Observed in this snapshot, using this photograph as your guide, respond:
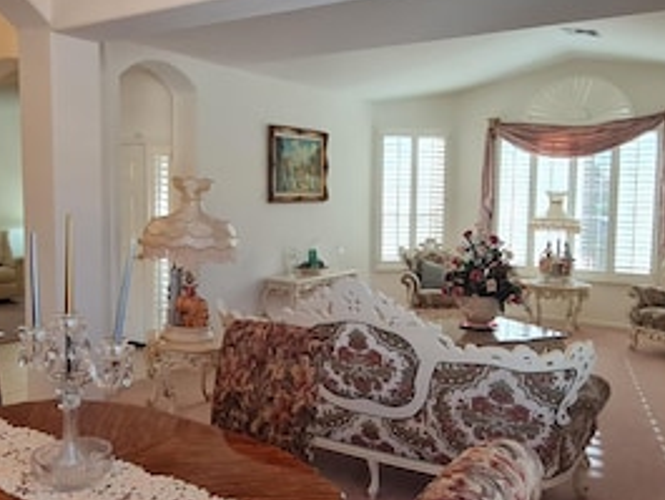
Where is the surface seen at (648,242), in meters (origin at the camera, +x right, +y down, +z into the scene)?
(3.49, -0.09, 7.78)

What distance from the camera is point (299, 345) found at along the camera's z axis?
7.57ft

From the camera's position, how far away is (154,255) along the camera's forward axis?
3677 mm

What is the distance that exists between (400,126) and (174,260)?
544 cm

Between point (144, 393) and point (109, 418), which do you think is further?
point (144, 393)

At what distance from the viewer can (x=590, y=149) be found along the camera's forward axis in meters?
7.89

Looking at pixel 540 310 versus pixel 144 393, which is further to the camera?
pixel 540 310

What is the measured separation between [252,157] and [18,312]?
3794mm

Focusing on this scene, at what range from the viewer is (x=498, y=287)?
4.78 meters

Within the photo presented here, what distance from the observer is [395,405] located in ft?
10.8

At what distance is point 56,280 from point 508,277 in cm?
324

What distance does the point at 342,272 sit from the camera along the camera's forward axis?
7.64m

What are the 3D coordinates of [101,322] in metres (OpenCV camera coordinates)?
(-1.42, 0.44, 4.05)

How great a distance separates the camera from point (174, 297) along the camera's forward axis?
165 inches

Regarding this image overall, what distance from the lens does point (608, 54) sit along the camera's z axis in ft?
24.6

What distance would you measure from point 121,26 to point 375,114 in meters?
5.39

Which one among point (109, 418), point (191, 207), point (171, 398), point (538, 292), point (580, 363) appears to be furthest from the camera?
point (538, 292)

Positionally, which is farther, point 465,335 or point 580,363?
point 465,335

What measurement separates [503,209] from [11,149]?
661 centimetres

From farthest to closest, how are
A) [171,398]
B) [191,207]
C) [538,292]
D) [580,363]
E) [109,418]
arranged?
[538,292] > [171,398] > [191,207] > [580,363] > [109,418]

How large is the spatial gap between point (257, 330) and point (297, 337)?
155 mm

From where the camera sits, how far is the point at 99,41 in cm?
375

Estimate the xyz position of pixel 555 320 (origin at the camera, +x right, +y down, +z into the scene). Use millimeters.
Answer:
(2534, 803, 7965)
